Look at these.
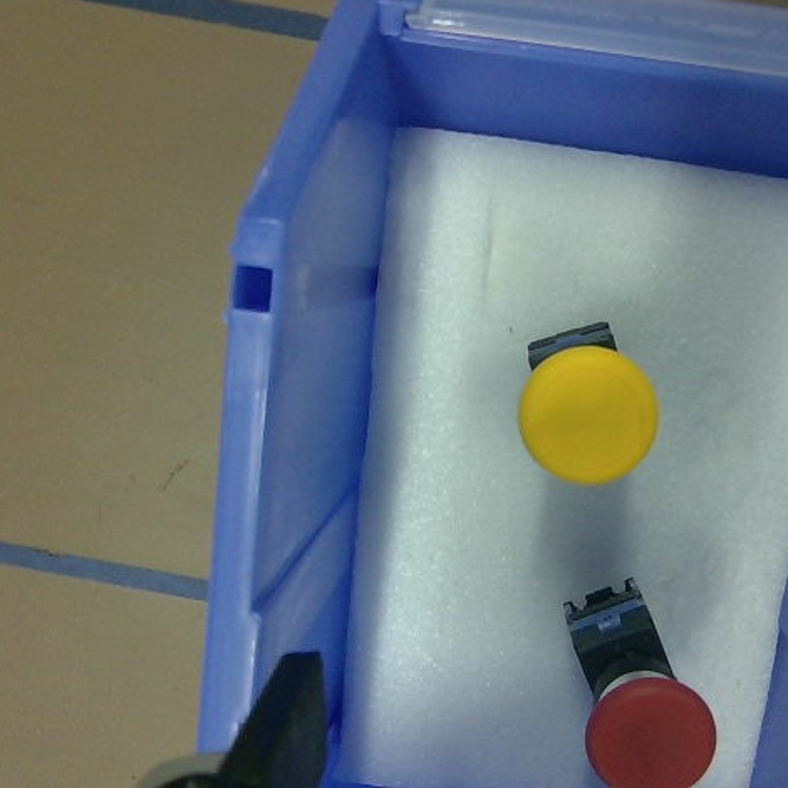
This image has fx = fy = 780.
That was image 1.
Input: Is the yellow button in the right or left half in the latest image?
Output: right
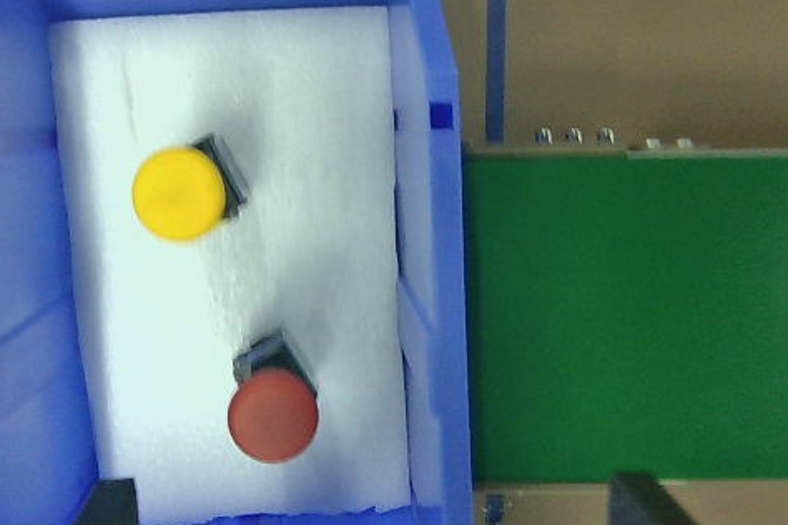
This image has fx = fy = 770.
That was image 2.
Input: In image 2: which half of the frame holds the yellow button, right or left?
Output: left
